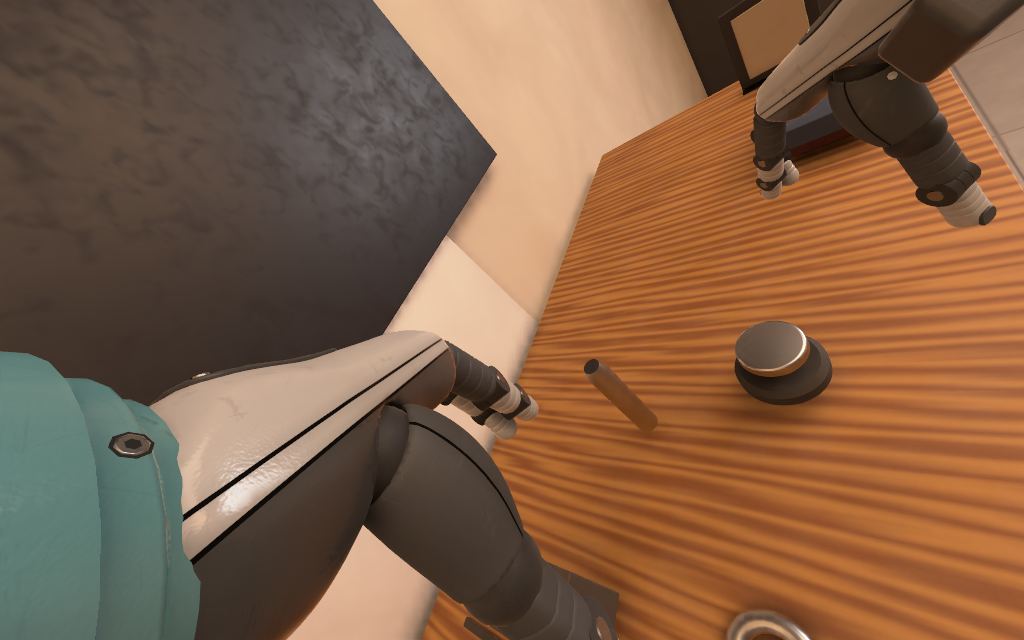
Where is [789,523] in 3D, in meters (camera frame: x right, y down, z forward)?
(0.278, 0.204, 0.362)

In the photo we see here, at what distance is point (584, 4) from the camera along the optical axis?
4.701 feet

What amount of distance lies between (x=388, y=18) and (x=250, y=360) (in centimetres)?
74.9

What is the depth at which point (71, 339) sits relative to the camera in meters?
0.371

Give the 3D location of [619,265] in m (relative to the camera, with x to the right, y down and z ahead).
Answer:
(0.237, -0.120, 0.797)

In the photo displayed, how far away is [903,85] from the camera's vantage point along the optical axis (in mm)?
168

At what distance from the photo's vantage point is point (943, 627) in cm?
27.1

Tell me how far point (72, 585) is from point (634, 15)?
2.452 metres

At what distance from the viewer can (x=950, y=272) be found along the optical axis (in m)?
0.399

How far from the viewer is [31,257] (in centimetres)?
36.2

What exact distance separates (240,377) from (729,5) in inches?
126.19

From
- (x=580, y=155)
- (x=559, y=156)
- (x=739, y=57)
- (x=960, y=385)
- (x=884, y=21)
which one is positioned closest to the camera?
(x=884, y=21)

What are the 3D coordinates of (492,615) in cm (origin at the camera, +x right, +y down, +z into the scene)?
(-0.5, 6.9, 8.5)

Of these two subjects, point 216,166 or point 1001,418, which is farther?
point 216,166

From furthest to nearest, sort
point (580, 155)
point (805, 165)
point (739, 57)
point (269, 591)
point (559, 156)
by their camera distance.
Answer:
point (580, 155) > point (559, 156) > point (739, 57) > point (805, 165) > point (269, 591)

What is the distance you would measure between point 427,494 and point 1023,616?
44.9cm

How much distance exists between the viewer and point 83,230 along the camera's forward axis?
1.275 feet

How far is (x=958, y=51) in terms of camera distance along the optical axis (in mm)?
90

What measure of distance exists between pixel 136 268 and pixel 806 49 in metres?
0.627

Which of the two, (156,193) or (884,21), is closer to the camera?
(884,21)

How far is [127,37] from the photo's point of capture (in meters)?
0.438

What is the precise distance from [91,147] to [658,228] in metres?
0.874

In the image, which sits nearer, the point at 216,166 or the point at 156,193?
the point at 156,193
